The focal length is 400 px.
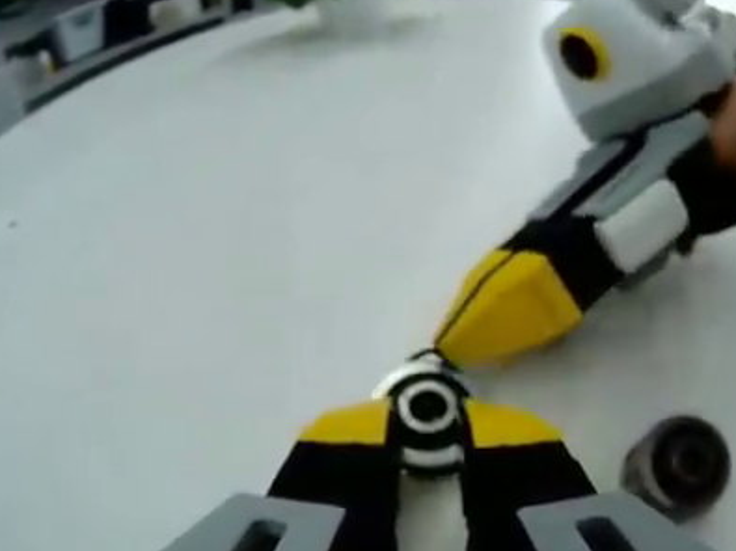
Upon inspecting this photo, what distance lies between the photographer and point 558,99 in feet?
1.167

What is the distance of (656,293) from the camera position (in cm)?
16.9

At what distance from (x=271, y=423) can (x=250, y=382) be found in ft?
0.071

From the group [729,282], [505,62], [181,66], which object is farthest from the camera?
[181,66]

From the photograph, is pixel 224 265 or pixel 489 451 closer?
pixel 489 451

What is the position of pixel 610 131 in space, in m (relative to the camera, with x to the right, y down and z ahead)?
(0.112, -0.065, 0.150)

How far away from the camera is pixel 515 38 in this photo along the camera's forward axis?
580 mm

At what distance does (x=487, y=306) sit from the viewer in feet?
0.406

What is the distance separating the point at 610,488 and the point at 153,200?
0.328m

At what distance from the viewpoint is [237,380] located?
0.162 metres

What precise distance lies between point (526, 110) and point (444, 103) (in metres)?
0.081

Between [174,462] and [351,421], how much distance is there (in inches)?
3.57

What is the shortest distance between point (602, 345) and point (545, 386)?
0.120 feet

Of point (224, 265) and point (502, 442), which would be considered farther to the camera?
point (224, 265)

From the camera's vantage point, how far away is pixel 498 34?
60.2 centimetres

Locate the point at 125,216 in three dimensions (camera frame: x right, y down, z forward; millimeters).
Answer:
(-186, -37, 259)

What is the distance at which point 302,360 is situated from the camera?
0.168 metres

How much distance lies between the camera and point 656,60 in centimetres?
10.2

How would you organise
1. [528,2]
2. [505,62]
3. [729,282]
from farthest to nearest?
[528,2] → [505,62] → [729,282]

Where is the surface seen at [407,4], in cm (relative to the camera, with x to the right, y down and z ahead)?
(9.4, -77.7, 94.8)

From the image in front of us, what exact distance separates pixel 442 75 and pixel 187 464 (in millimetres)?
454

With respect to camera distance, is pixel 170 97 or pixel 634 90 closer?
pixel 634 90

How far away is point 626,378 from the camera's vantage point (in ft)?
0.460
